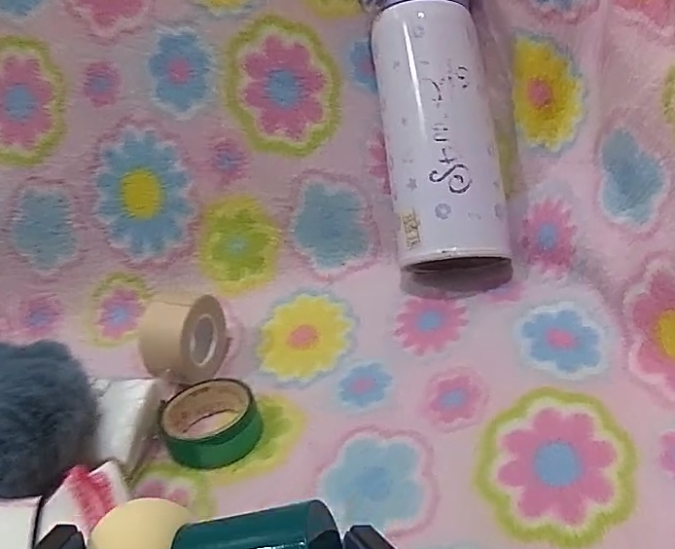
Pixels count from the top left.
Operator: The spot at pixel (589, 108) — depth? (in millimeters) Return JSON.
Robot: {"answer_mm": 370}
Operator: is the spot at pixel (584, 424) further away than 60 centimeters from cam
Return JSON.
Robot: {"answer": false}
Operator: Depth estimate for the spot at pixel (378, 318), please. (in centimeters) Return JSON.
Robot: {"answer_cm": 39.4}
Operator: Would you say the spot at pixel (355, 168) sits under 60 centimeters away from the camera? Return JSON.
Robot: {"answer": true}
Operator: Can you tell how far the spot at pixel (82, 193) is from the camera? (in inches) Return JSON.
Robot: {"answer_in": 16.9}
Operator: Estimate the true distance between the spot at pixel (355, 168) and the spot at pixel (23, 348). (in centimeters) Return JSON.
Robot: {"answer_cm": 21.5}
